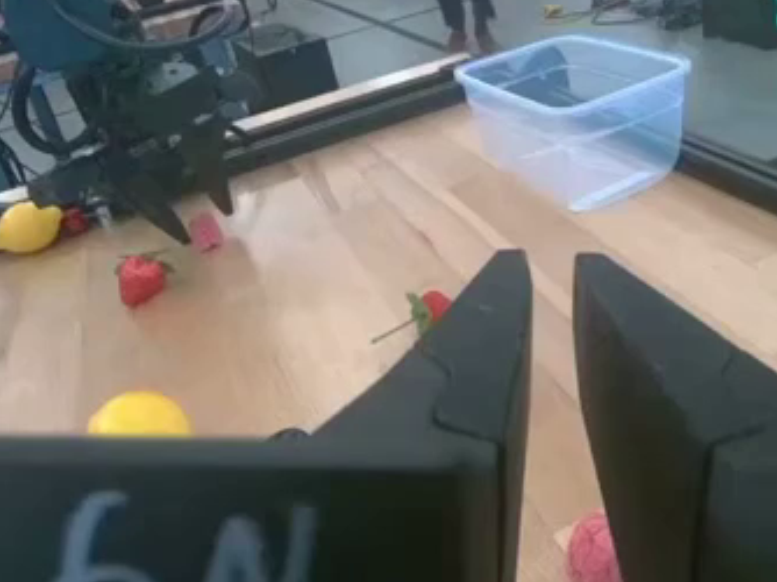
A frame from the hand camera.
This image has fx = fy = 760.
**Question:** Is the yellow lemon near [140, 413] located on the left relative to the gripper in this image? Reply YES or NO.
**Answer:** YES

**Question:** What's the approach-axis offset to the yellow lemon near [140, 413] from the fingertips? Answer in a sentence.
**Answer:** Along the tool axis, the yellow lemon near [140, 413] sits beyond the tool tip by 0.209 m.

